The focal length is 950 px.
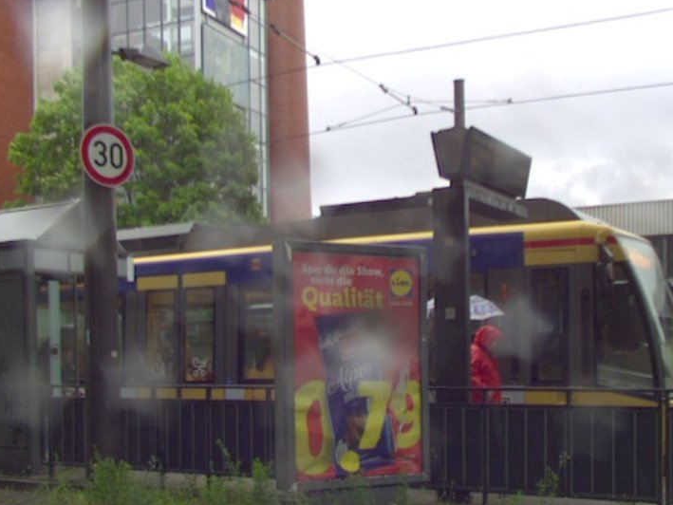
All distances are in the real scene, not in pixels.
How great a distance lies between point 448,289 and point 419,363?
2.71 ft

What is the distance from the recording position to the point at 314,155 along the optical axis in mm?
7273

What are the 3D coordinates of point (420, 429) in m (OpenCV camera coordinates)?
(0.67, 1.38, 7.51)

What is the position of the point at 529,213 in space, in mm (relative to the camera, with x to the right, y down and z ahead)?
(1984, -382, 9918)

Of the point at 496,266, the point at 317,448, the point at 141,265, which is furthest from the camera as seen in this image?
the point at 141,265

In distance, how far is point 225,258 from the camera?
40.7 feet

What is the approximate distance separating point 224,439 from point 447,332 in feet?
8.15

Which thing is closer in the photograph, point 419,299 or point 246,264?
point 419,299

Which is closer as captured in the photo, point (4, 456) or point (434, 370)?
point (434, 370)

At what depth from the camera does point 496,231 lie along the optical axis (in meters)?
10.7

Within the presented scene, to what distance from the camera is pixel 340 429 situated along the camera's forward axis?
7.20 m

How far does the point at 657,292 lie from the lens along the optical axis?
1169 centimetres

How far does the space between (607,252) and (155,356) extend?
649 cm

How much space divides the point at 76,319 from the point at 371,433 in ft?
16.5

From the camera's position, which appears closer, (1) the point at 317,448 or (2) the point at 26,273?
(1) the point at 317,448

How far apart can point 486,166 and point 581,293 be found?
2215 mm

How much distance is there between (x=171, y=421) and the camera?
9.32 metres

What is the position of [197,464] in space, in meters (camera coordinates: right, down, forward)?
(-1.37, 2.03, 9.15)

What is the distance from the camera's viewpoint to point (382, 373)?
24.4 feet

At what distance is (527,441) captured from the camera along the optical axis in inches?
296

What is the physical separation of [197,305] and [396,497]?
18.5 feet

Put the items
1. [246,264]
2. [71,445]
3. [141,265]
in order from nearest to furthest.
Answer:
[71,445] < [246,264] < [141,265]

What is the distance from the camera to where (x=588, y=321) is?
33.4 feet
